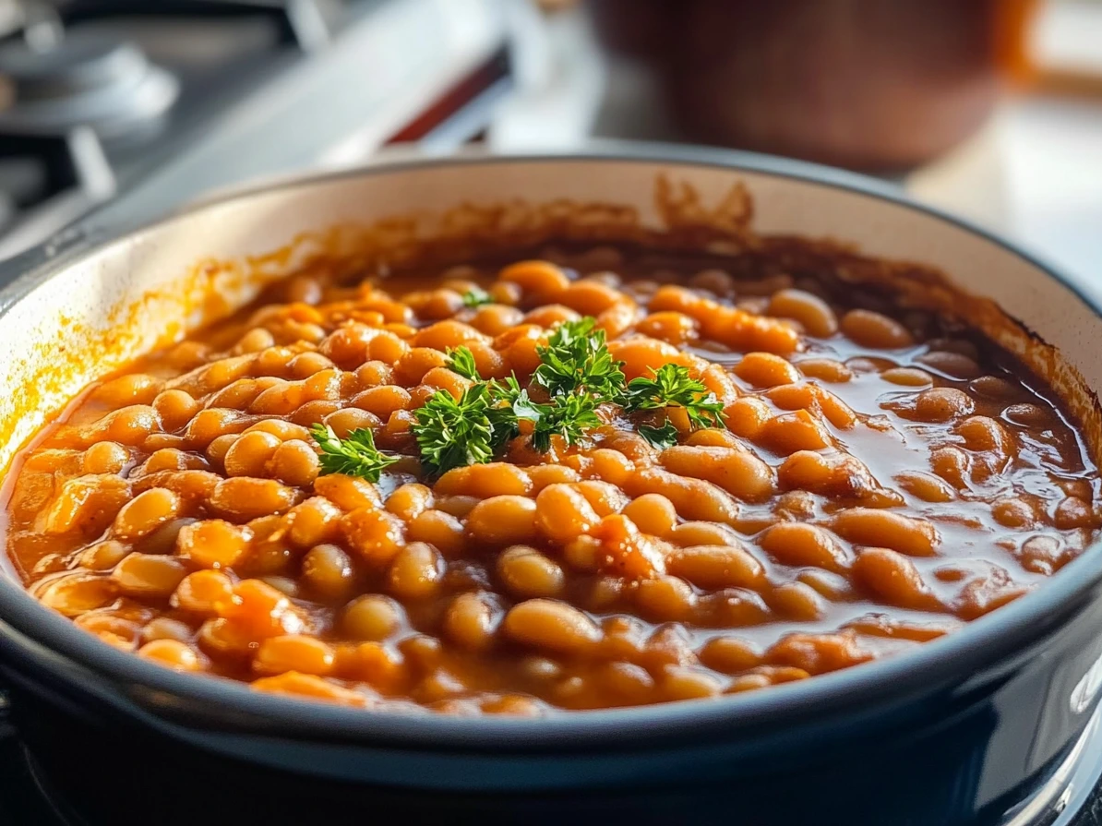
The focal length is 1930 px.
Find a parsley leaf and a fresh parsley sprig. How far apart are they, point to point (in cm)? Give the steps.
Parsley leaf: at (675, 396), depth ≈ 38.1 cm
Fresh parsley sprig: at (556, 401), depth ≈ 37.8 cm
Difference across the image ≈ 2.3 cm
Depth difference = 38.1 - 37.8 = 0.3 cm
Distance = √(difference across the image² + depth difference²) = √(2.3² + 0.3²) = 2.3 cm
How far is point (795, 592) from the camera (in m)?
0.34
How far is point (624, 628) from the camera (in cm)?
33.2
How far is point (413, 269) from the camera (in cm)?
47.4
